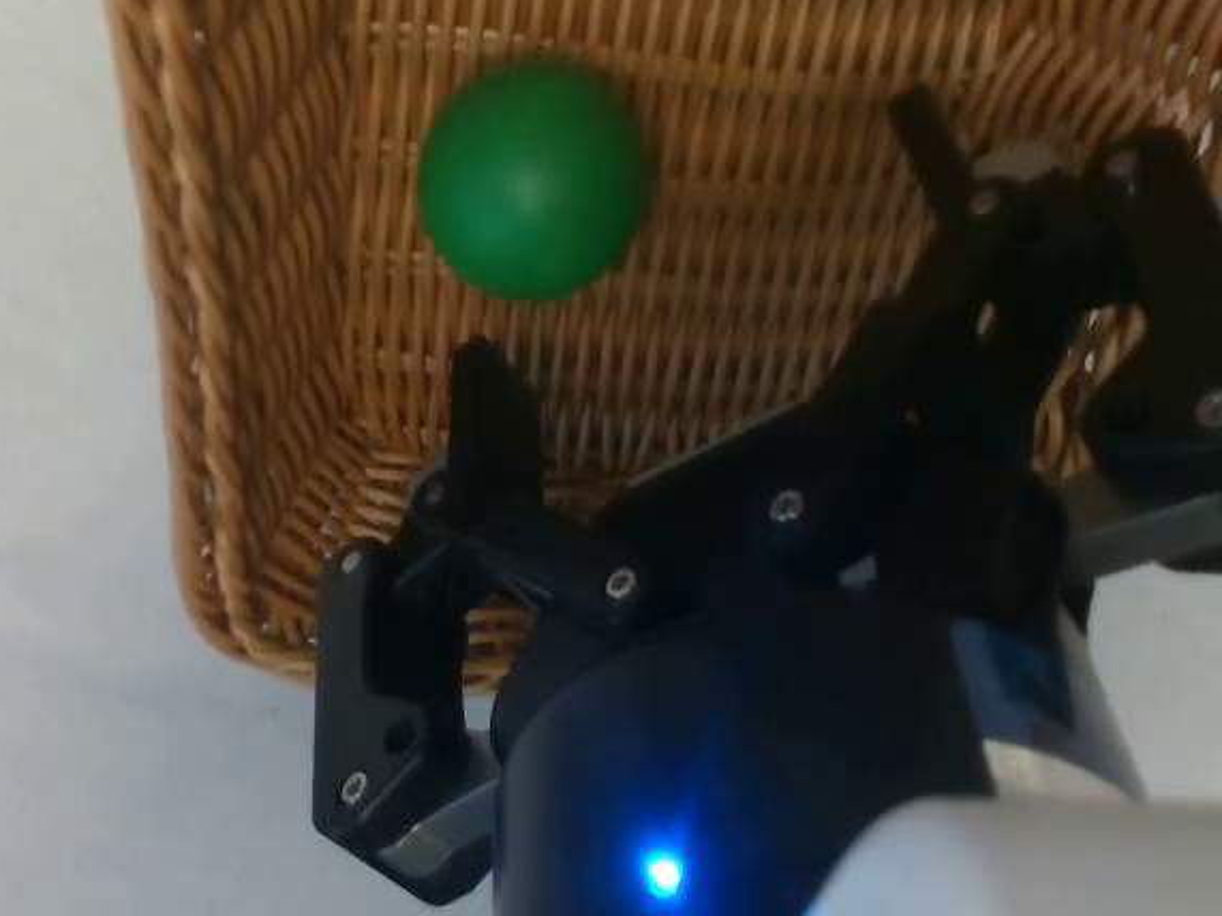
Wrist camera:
the wicker basket seen at (262, 426) z distance from camera ... 270 mm
the green ball seen at (533, 178) - width ... 45 mm
the green ball seen at (533, 178) observed depth ... 237 mm
